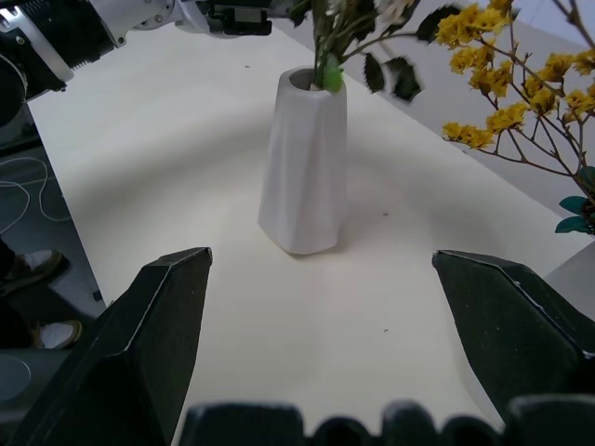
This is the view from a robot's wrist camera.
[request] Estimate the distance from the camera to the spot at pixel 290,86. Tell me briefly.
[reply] Around 235 mm.
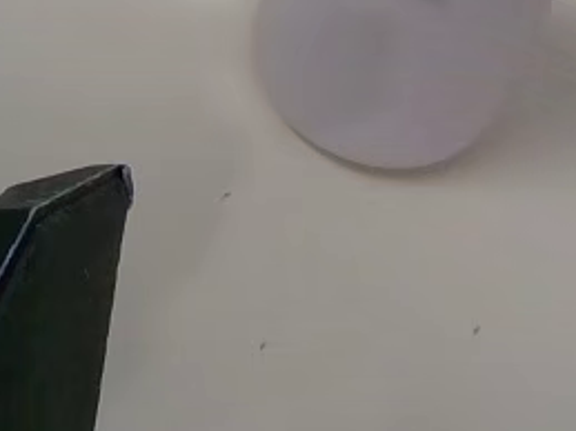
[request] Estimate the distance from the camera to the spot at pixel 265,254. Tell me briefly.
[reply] Around 257 mm.
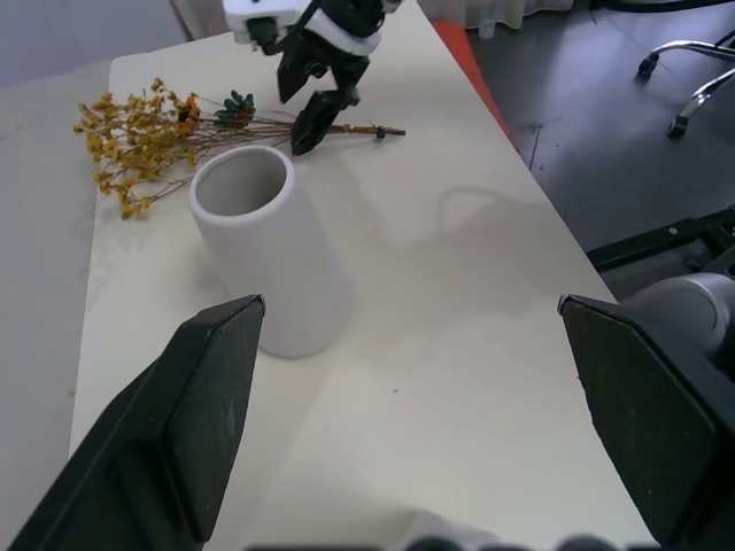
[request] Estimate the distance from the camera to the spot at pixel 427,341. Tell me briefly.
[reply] Around 322 mm.
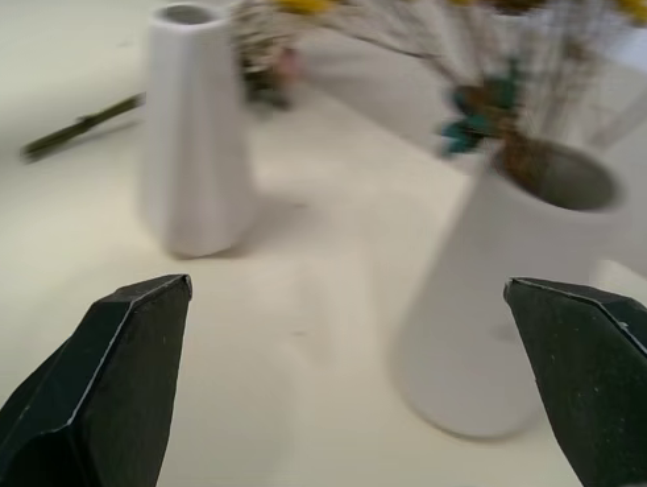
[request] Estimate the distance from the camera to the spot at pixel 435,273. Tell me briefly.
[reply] Around 242 mm.
